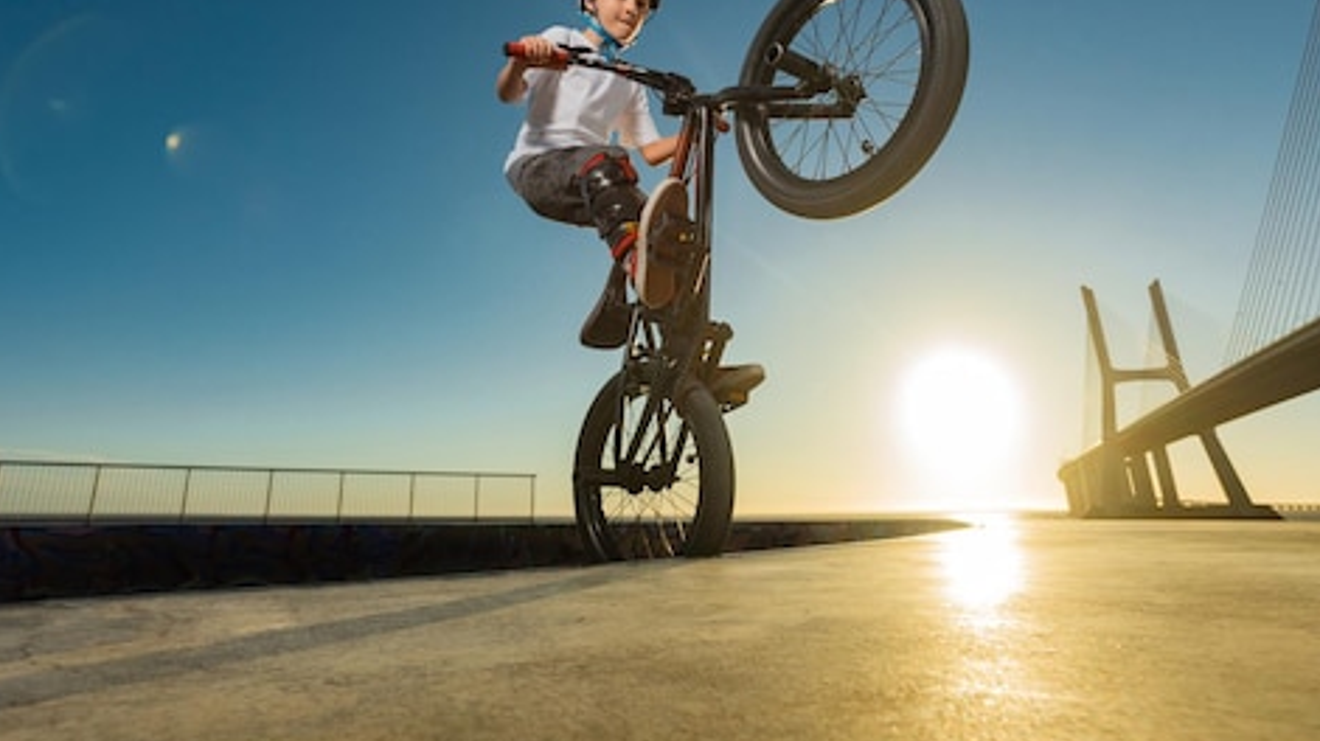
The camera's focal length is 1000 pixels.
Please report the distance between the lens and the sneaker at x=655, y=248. ~1.84 meters
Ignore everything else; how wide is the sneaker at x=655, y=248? ~0.07 meters
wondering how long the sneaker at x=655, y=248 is ~0.24 meters
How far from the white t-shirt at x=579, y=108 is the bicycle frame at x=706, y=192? ~0.31 meters
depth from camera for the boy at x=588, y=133 ~2.02 meters
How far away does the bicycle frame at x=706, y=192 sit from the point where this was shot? ~2.01 meters
